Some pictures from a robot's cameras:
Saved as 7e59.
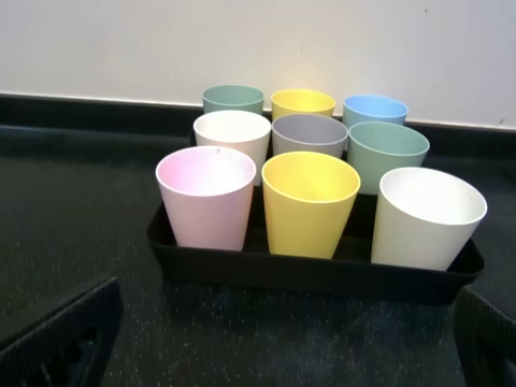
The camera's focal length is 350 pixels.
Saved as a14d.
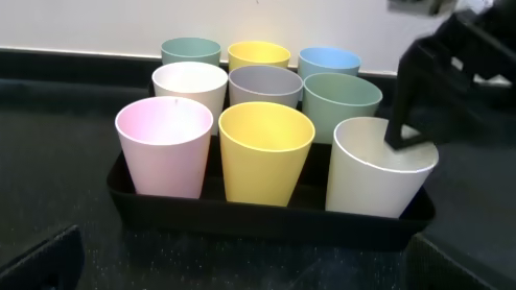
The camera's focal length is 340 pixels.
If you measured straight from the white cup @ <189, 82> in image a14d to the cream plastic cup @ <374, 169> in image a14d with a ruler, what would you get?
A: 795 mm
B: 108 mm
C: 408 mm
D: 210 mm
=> D
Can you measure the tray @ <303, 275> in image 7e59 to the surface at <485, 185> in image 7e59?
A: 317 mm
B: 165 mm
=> A
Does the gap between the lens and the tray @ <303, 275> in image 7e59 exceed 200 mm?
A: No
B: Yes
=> B
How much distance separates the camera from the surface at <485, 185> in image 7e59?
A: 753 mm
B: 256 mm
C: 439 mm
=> C
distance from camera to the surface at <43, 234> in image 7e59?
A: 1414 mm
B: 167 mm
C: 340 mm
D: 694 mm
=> C
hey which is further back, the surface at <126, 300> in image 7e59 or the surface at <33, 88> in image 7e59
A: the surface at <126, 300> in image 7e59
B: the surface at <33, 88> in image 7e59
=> B
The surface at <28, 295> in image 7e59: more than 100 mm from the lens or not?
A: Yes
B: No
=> A
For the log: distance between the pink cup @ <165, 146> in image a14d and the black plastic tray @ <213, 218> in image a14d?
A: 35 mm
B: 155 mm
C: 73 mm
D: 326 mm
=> C
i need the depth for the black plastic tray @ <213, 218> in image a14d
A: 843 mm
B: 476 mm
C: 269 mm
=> C
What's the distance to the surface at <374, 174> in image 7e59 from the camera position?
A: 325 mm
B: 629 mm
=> A
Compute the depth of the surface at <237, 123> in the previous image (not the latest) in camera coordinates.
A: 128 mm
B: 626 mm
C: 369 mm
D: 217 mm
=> C
